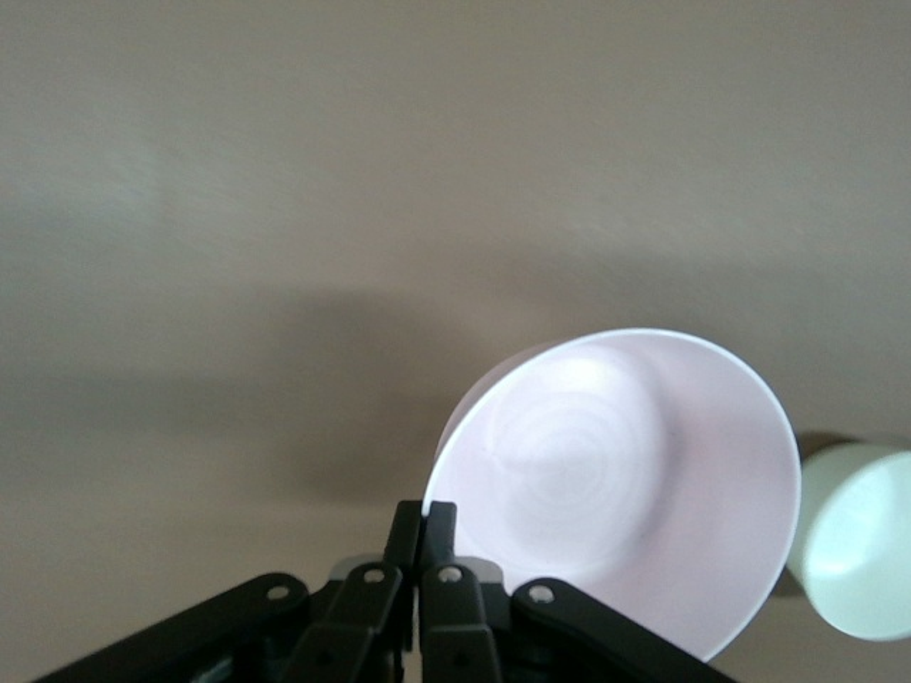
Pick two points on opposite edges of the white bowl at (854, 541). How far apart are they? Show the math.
True size: about 10.7 cm
Edge pixels: (849, 443), (849, 635)
Apparent size = 635 - 443 = 192 px
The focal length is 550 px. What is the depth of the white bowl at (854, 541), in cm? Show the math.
Depth = focal length * true size / apparent size = 550 * 10.7 / 192 = 30.7 cm
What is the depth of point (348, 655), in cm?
8.6
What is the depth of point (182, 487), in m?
0.300
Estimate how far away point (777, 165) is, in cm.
30.5
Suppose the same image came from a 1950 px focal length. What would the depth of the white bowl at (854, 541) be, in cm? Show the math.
Depth = focal length * true size / apparent size = 1950 * 10.7 / 192 = 108.7 cm
